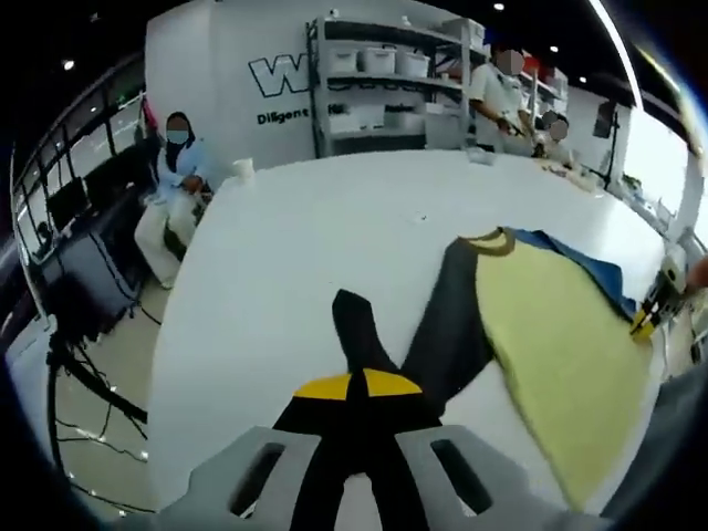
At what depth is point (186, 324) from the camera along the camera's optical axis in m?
0.26

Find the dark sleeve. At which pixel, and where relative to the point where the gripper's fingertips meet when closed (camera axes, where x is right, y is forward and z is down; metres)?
(356, 332), offset (0.000, 0.126, 0.023)

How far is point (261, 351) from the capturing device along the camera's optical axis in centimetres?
23.6

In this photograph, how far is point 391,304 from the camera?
288 millimetres

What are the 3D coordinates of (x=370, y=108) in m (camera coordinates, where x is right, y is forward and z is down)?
(0.109, 1.950, -1.538)

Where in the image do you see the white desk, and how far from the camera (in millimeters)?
(287, 232), 426 millimeters

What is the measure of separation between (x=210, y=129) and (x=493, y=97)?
2467mm

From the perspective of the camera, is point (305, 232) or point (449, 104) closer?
point (305, 232)

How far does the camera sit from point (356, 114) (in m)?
1.93

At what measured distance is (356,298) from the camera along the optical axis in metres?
0.29

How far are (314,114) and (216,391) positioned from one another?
258.7cm

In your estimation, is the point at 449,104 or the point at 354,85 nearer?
the point at 354,85

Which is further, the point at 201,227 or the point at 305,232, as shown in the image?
the point at 201,227

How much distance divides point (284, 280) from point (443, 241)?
10.54 inches

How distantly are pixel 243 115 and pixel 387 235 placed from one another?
93.36 inches

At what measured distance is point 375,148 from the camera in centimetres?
229.5

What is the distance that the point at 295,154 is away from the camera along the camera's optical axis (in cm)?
227.3

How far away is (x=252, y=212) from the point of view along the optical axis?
50.7 cm

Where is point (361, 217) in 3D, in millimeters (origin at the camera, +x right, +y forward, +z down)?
(4, 461, -95)
